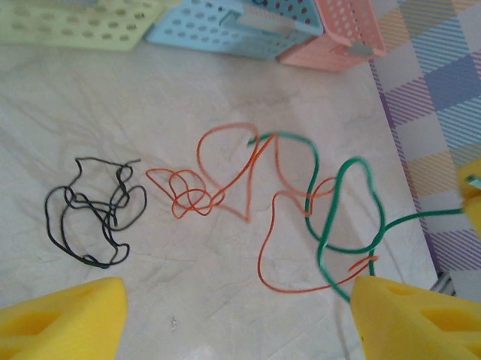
### To grab the pink basket seen at column 351, row 41, should the gripper move toward the right or left side of the image?
right

### To shove the pink basket seen at column 351, row 41 toward the middle of the image, which side of it do you press on, left or right?
right

